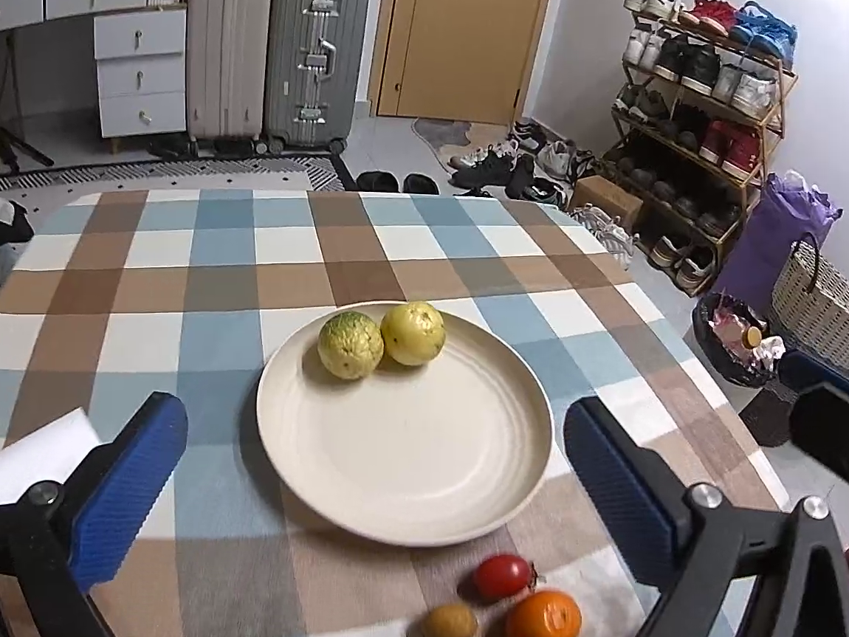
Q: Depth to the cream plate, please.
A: Around 0.273 metres.
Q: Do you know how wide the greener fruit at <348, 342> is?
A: Around 0.042 metres across.
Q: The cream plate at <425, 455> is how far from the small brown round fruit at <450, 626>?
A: About 0.120 metres.
